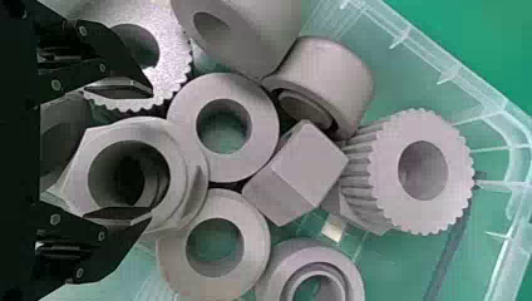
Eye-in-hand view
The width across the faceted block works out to 52 mm.
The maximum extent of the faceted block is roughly 85 mm.
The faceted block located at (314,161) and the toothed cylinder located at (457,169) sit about 127 mm from each other.
